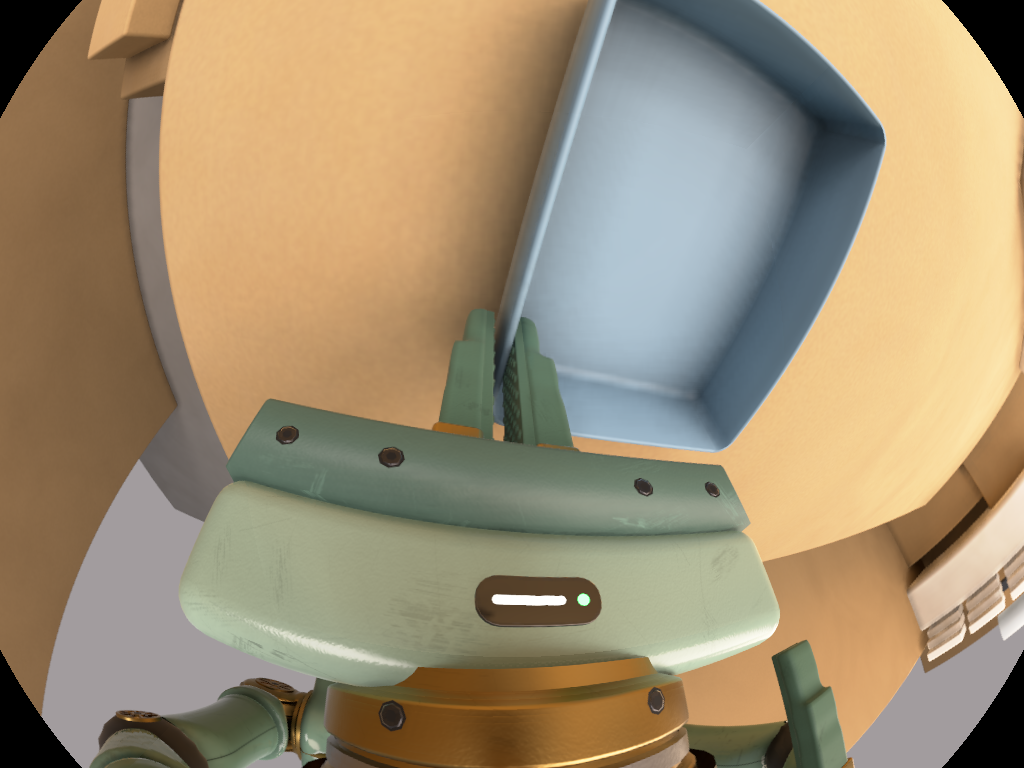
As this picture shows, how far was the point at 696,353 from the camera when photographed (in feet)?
0.611

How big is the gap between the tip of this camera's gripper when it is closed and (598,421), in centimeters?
6.4

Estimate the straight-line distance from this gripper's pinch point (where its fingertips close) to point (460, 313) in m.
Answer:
0.035

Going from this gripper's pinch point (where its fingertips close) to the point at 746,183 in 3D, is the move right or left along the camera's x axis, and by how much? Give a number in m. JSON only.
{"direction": "right", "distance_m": 0.122}

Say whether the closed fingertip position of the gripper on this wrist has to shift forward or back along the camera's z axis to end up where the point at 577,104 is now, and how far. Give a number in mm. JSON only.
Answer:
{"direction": "back", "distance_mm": 76}

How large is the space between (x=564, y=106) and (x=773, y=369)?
6.06 inches

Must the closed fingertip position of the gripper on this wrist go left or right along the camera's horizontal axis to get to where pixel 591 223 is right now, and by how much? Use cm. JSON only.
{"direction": "right", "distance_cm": 4.1}

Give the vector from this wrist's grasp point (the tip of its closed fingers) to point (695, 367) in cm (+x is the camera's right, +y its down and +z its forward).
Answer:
(11.8, 1.2, 4.1)

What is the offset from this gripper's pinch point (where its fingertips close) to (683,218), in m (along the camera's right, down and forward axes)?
(0.087, -0.056, -0.013)

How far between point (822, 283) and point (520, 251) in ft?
0.472

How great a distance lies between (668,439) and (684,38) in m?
0.198

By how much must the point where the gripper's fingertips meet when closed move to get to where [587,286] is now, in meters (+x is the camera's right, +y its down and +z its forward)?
(0.042, -0.025, 0.010)

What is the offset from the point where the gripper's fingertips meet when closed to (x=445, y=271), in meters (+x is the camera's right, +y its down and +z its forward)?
(-0.027, -0.032, 0.011)

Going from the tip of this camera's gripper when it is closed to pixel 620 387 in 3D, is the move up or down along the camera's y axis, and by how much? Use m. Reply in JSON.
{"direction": "down", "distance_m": 0.024}

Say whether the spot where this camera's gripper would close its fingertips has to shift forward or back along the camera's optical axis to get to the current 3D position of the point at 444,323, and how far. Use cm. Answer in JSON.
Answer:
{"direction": "forward", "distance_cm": 2.8}

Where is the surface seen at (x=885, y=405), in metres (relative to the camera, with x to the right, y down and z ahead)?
(0.455, 0.026, 0.246)

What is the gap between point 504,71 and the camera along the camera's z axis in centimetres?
10.4

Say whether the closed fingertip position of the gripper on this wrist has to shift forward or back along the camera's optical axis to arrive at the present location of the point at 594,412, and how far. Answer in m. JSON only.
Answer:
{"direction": "forward", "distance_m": 0.019}

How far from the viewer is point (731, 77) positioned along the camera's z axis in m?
0.091

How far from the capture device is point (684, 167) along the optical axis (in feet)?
0.403
